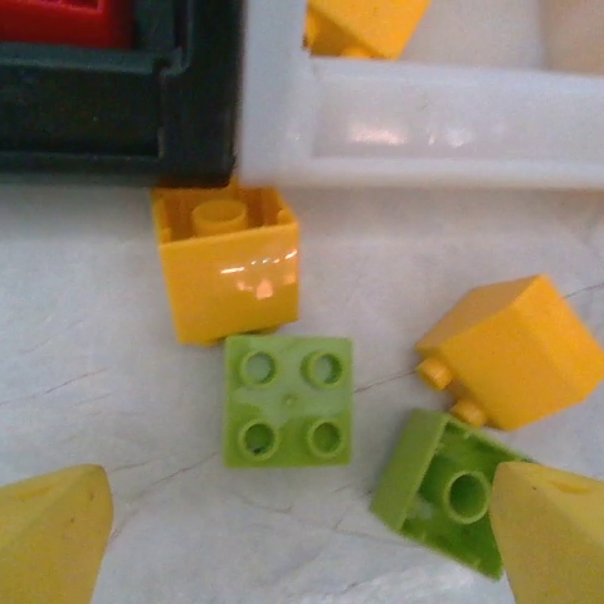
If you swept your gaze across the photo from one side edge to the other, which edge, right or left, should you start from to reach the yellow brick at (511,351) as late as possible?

left

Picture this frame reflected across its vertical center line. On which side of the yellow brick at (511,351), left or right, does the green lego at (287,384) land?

right

